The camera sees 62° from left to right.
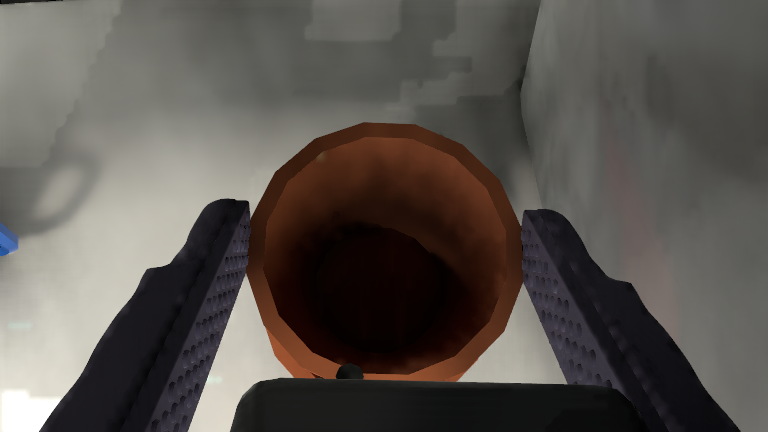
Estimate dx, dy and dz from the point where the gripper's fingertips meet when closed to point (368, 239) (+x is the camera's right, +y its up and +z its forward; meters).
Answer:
(-0.006, -0.004, 0.058)

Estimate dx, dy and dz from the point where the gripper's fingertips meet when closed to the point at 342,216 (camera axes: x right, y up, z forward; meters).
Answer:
(-0.014, 0.004, 0.042)

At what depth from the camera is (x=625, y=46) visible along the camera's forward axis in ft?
0.656

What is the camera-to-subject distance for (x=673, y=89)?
17.2 cm

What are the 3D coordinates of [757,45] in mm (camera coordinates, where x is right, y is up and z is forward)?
(78, 36, 132)

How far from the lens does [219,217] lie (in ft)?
0.496

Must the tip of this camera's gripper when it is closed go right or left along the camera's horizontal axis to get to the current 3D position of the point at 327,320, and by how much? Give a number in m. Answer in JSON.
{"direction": "left", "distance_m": 0.020}

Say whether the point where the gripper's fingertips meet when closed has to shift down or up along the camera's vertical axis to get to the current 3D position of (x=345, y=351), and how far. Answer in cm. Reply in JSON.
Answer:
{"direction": "down", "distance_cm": 3.6}

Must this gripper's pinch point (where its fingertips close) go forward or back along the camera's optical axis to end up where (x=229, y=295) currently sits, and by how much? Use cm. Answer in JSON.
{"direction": "back", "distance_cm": 2.9}

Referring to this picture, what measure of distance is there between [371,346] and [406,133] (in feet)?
0.264

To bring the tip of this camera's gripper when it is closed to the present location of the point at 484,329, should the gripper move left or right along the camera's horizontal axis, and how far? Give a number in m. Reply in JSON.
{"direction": "right", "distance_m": 0.025}

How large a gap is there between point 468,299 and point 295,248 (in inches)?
2.13

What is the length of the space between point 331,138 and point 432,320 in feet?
0.265

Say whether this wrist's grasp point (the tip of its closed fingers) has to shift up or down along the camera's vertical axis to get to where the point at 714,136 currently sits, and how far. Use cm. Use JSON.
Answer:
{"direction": "up", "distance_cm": 2.4}

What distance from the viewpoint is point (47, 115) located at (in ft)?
1.135

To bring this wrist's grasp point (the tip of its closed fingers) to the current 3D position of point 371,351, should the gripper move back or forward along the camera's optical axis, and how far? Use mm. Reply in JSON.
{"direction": "forward", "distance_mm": 47}

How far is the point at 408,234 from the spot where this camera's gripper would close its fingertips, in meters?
0.058

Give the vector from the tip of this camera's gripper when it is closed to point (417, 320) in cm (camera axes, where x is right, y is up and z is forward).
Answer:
(1.1, -3.2, 5.0)

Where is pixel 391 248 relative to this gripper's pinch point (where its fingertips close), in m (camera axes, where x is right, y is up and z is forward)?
(0.002, -0.007, 0.057)

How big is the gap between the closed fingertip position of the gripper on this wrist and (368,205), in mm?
43
